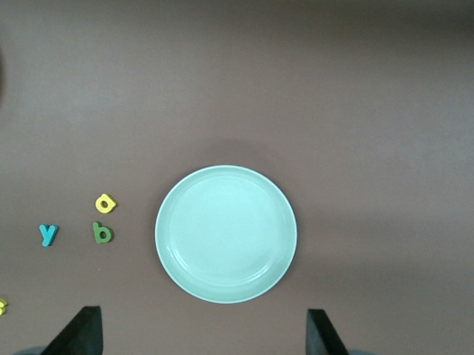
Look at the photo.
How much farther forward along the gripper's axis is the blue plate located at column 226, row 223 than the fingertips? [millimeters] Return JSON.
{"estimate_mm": 341}

